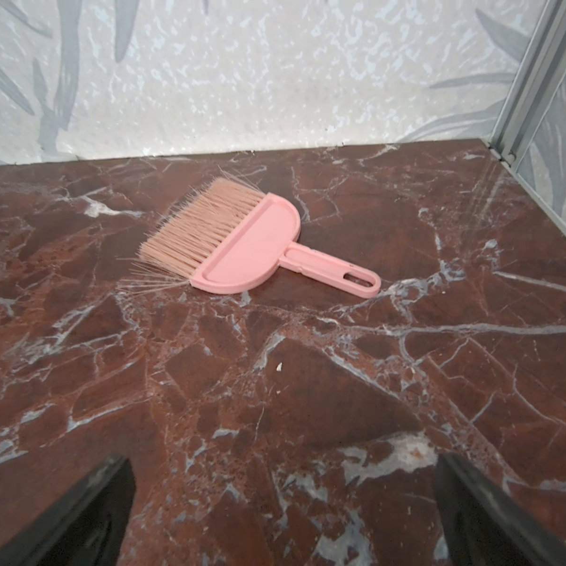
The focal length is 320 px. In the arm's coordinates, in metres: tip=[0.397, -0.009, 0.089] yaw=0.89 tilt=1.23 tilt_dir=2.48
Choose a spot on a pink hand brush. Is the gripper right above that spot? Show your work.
Pink hand brush: at (224, 242)
Going straight down, the gripper lands at: (292, 523)
Gap right in the picture ≈ -0.055 m
Gap up in the picture ≈ 0.183 m
Picture right, in the arm's axes = (cos(yaw), sin(yaw)) = (cos(0.89), sin(0.89)) = (0.629, 0.777)
Picture up, in the arm's axes = (-sin(yaw), cos(yaw)) = (-0.777, 0.629)
Move = gap right * picture right + gap up * picture up = -0.055 * (0.629, 0.777) + 0.183 * (-0.777, 0.629) = (-0.177, 0.072) m
Target = tip + move = (0.397, -0.009) + (-0.177, 0.072) = (0.220, 0.063) m
Length of the move = sqrt((-0.177)^2 + 0.072^2) = 0.191 m
Lined up (within 0.02 m)? 0.191 >= 0.02, so no
